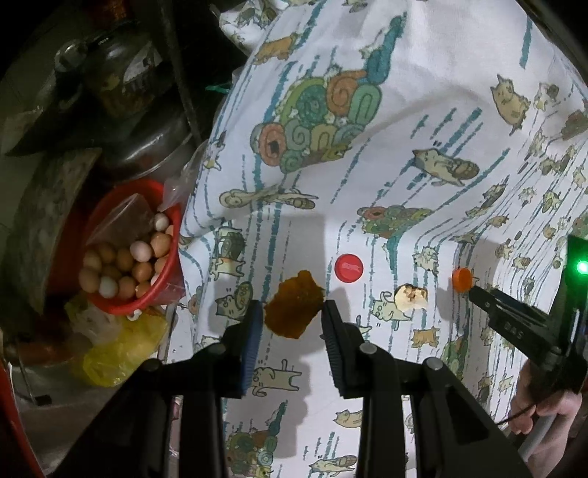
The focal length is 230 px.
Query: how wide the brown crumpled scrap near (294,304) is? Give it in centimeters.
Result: Around 2.6 centimeters, I'd say.
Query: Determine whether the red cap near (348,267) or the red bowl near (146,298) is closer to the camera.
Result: I'd say the red cap.
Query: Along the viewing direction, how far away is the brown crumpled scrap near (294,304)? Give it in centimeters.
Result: I'd estimate 12.5 centimeters.
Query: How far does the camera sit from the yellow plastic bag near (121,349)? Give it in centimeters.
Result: Depth: 28.6 centimeters.
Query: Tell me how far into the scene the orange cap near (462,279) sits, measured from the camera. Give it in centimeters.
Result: It's 22.8 centimeters away.
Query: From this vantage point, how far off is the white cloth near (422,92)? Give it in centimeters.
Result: Somewhere near 7.1 centimeters.
